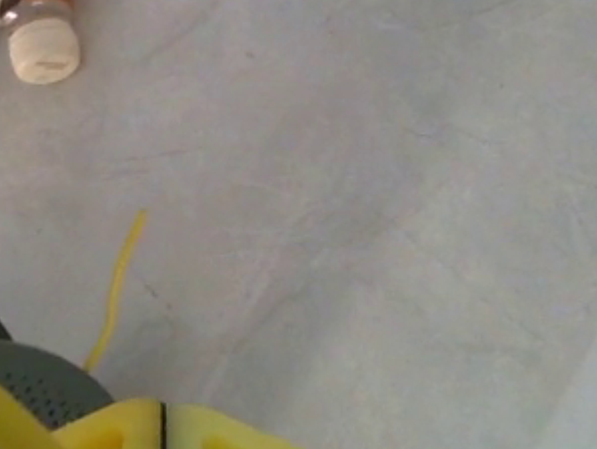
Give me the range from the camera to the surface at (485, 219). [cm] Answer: 26.2 cm
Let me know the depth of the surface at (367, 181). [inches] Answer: 11.2 in
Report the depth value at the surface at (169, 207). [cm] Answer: 32.2 cm
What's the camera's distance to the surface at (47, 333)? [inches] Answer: 13.4 in
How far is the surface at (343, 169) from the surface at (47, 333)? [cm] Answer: 15.2 cm
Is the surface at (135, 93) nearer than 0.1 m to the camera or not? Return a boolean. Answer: false
